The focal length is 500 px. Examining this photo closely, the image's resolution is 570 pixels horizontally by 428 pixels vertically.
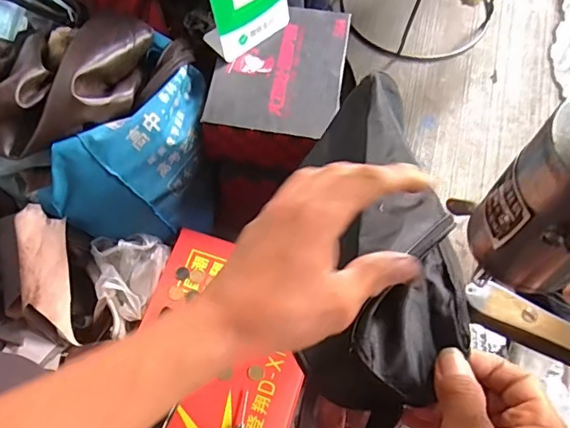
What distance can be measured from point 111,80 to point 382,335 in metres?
0.476

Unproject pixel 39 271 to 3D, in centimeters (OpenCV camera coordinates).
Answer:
(-29.5, 6.8, 56.6)

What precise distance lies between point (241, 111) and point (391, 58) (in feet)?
1.449

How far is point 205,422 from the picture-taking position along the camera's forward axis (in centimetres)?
57.6

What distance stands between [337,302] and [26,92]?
0.473 m

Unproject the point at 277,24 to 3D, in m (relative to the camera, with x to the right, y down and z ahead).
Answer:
(-0.015, -0.243, 0.699)

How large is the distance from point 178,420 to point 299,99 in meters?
0.424

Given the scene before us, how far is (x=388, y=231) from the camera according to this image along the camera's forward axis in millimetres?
369

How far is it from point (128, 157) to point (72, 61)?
0.122 m

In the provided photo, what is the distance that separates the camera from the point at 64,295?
60.1 centimetres

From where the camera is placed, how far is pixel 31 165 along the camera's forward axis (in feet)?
2.052

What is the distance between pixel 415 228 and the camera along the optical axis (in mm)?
388

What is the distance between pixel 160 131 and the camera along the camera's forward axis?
612 mm

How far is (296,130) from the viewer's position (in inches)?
25.26

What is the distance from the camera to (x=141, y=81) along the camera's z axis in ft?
2.109

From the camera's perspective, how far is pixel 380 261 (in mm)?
304

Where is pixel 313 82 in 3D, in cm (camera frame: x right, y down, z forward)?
(3.1, -16.4, 67.8)

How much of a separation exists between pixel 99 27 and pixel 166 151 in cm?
17.3
